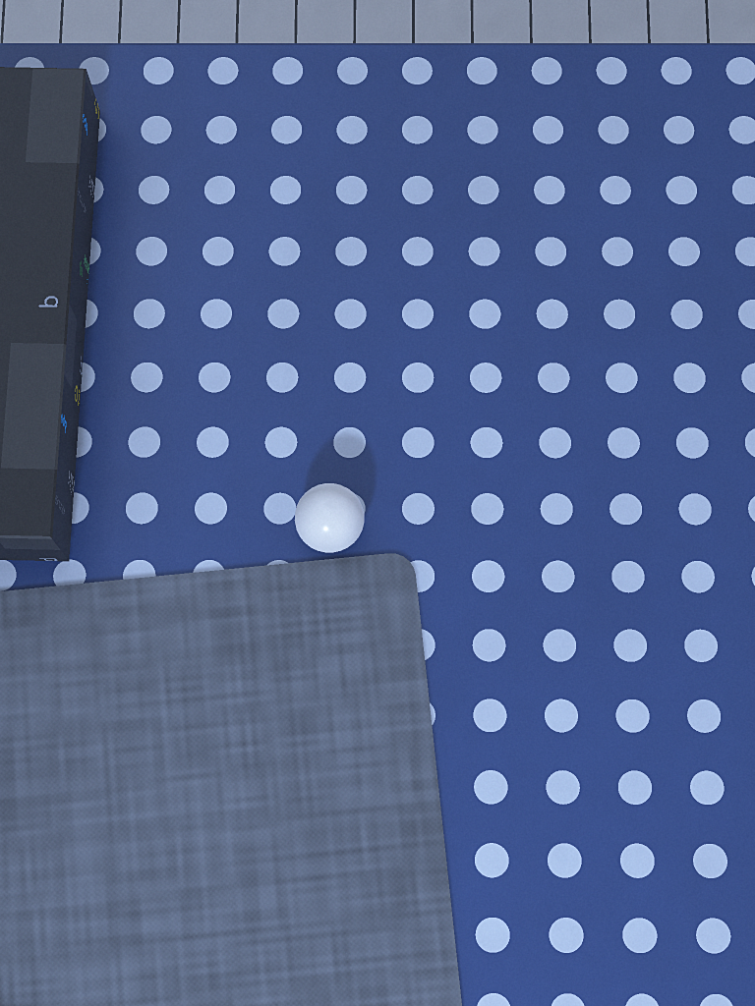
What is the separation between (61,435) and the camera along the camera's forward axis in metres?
0.645

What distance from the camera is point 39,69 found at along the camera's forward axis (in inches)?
26.70

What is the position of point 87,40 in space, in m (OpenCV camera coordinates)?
(-0.230, -0.366, 1.444)

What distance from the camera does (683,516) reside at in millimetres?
669

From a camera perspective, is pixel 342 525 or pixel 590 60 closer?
pixel 342 525

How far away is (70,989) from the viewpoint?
0.626 m

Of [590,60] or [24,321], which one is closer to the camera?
[24,321]

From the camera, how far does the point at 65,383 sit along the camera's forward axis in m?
0.651

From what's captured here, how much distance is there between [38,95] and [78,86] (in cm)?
1.5

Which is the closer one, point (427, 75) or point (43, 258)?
point (43, 258)

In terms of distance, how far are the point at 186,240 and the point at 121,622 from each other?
15.1 centimetres

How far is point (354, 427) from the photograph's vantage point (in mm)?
679

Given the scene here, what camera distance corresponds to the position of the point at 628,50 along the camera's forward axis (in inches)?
28.28

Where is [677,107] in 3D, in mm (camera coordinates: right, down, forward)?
(117, -154, 712)

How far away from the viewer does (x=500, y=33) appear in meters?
1.443

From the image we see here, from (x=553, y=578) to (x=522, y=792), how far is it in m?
0.079

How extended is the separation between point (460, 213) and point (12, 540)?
212 mm
